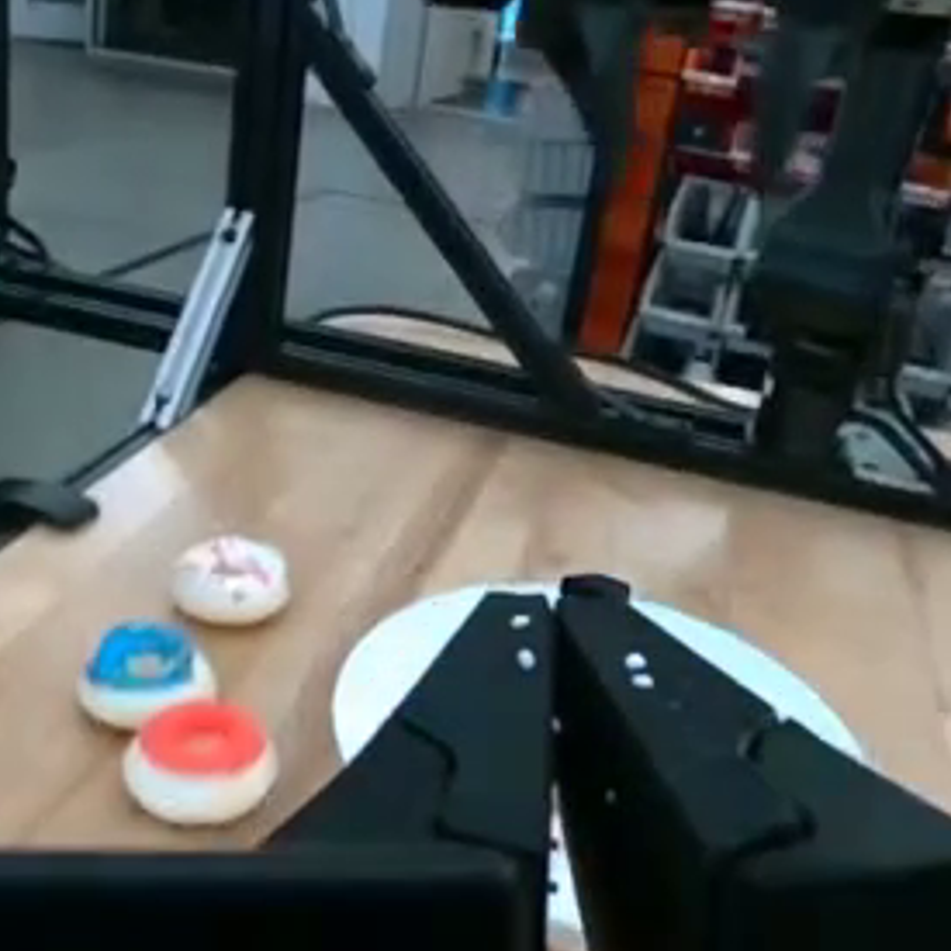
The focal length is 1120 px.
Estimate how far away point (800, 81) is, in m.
0.35
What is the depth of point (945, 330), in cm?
208.0
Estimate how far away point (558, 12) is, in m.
0.35
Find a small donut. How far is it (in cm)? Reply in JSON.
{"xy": [198, 755], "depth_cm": 36.8}
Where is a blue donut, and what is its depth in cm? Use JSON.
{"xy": [143, 658], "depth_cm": 41.5}
